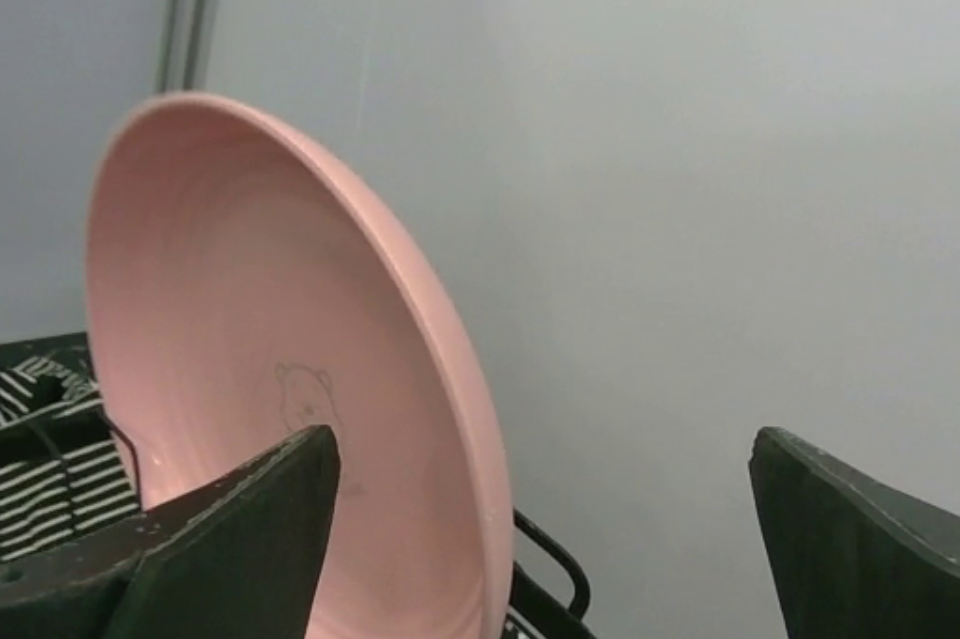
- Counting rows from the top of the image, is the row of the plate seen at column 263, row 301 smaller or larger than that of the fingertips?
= smaller
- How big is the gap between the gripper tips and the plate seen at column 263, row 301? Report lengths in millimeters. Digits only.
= 128
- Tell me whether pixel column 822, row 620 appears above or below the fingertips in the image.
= below
